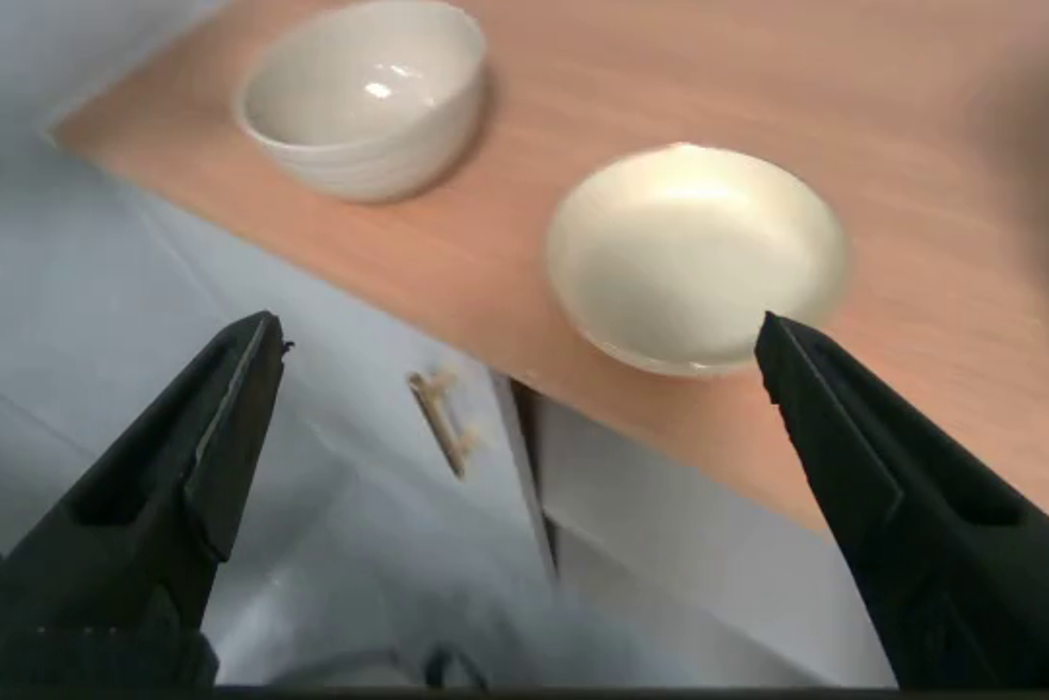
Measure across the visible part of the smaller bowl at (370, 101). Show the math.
True span ≈ 14.7 cm
Opposite edges: (237, 101), (482, 101)
Span in pixels = 482 - 237 = 245 px
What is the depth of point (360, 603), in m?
1.078
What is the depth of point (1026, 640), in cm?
6.2
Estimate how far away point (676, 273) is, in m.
0.339
